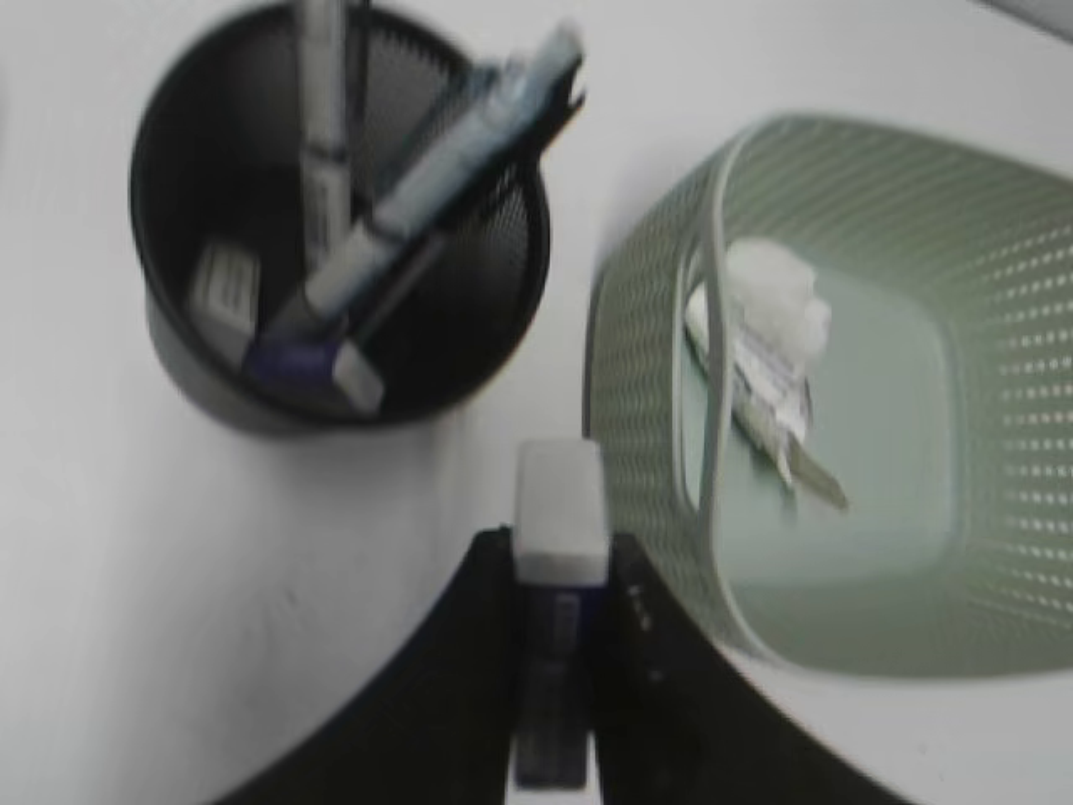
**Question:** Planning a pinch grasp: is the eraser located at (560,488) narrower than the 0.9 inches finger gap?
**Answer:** yes

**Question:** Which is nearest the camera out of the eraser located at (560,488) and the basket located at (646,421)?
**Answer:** The nearer one is the eraser.

